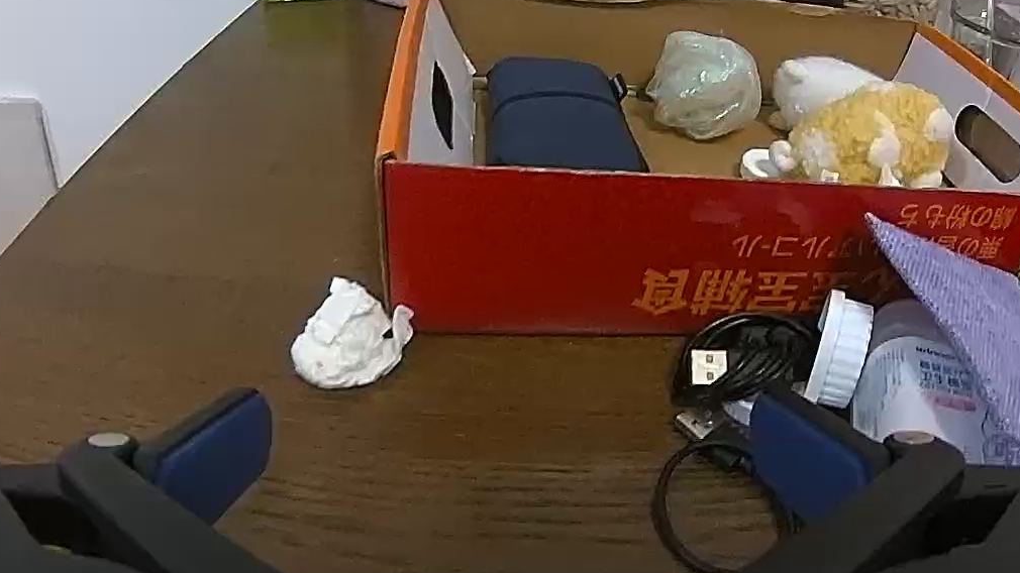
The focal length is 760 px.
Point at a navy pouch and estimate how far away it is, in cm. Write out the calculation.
Position in the image: (554, 113)
Opposite edges: (487, 110), (623, 115)
Size in pixels = √((623 − 487)² + (115 − 110)²) = 136 px
True size ≈ 6.8 cm
Depth = focal length × true size / size in pixels = 760 × 6.8 / 136 = 38.0 cm
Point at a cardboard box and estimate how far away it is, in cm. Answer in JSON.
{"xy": [515, 249], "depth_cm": 24.7}
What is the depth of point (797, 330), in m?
0.254
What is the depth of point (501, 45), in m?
0.444
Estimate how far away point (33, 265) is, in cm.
28.7
